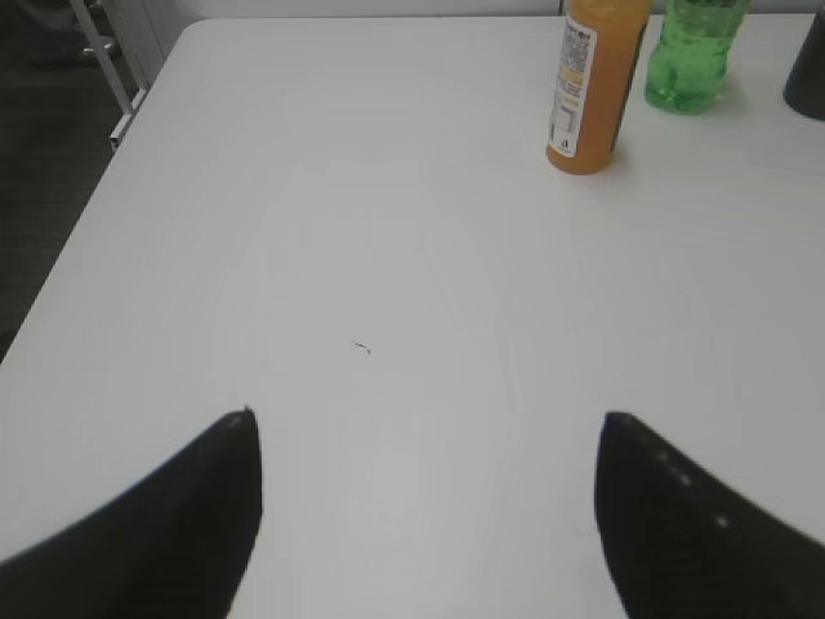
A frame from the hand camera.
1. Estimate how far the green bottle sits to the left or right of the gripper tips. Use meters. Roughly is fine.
Approximately 0.19 metres right.
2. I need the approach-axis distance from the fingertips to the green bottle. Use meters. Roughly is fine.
0.39 metres from the fingertips.
